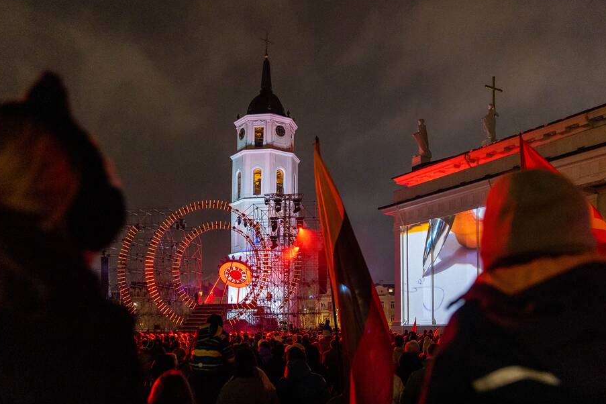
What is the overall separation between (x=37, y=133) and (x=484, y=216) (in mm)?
1413

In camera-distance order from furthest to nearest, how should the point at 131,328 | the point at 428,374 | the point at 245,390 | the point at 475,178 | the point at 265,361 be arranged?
the point at 475,178
the point at 265,361
the point at 245,390
the point at 428,374
the point at 131,328

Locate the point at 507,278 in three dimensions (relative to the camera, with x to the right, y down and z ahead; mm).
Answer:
(606, 227, 1991)

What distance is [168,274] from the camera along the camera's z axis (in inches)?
2051

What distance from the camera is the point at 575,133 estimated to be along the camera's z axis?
2730 centimetres

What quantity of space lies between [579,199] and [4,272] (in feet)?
5.37

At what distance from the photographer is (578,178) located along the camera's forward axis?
946 inches

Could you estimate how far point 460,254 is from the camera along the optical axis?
29248 mm

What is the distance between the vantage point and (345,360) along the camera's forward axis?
21.2ft

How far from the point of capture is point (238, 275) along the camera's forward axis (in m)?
38.9

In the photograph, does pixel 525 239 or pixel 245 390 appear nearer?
pixel 525 239

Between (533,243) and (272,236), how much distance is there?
4657cm

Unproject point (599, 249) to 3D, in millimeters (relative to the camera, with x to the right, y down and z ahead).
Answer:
(1070, 171, 2424)

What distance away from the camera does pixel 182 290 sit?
39118mm

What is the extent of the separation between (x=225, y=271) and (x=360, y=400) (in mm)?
34837

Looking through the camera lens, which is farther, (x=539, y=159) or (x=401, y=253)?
(x=401, y=253)

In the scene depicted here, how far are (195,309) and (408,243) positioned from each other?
13326mm

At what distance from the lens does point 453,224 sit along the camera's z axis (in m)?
30.7

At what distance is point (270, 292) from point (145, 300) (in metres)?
9.10

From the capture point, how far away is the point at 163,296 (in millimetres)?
50648

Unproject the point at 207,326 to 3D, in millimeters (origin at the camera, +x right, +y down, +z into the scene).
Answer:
(-1018, 1329, 7173)

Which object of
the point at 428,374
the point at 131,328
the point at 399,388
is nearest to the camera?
the point at 131,328

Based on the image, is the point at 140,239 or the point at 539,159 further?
the point at 140,239
